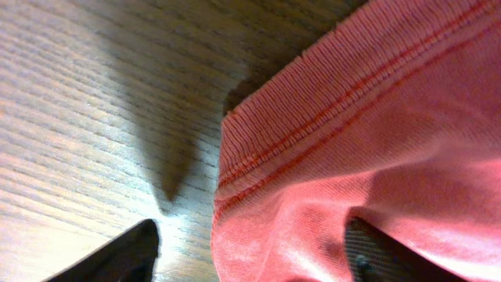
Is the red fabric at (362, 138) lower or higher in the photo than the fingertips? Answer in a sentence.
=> The red fabric at (362, 138) is higher in the photo.
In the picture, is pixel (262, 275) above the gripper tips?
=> No.
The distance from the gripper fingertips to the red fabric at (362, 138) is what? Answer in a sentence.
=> The straight-line distance between the gripper tips and the red fabric at (362, 138) is 2.1 in.
